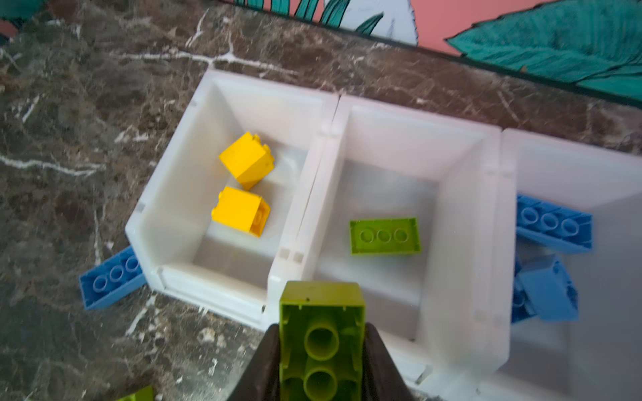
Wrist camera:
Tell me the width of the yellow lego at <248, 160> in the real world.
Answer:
Close to 4 cm.
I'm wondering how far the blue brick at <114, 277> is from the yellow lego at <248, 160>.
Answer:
That's roughly 16 cm.
